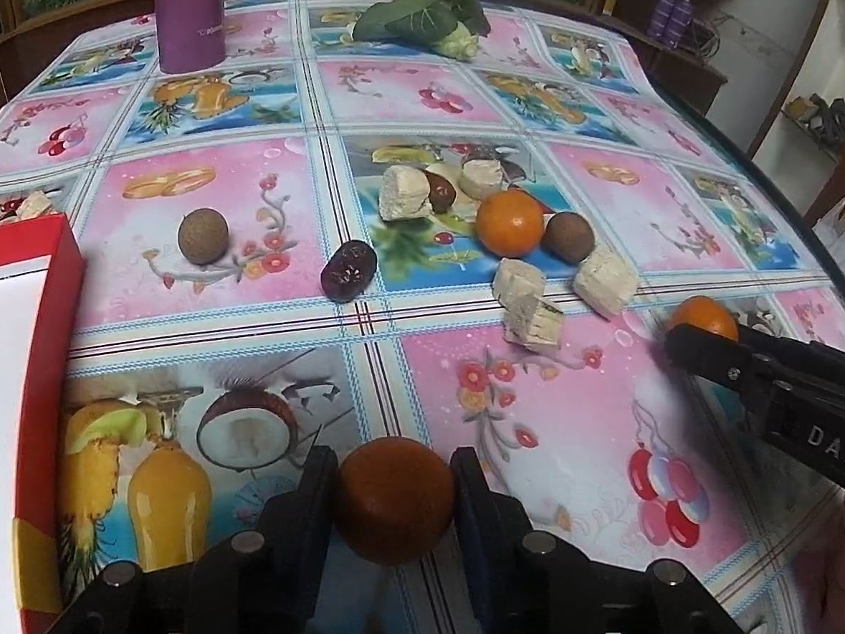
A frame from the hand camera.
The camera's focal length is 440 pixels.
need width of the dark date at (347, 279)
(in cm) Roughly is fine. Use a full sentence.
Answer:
To grasp the dark date at (347, 279), the gripper must open about 2 centimetres.
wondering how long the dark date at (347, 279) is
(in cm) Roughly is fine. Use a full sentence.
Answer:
The actual length of the dark date at (347, 279) is close to 3 centimetres.
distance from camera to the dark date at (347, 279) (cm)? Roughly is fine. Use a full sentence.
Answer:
The dark date at (347, 279) appears at a camera distance of 16 centimetres.
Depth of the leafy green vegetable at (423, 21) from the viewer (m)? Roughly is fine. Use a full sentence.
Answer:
Relative to the camera, the leafy green vegetable at (423, 21) sits at a depth of 0.35 metres.
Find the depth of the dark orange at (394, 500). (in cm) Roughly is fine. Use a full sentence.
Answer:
From the viewpoint of this photo, the dark orange at (394, 500) is 10 centimetres away.
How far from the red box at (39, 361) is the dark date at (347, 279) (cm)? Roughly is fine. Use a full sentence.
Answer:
From the dark date at (347, 279) to the red box at (39, 361) it is 12 centimetres.
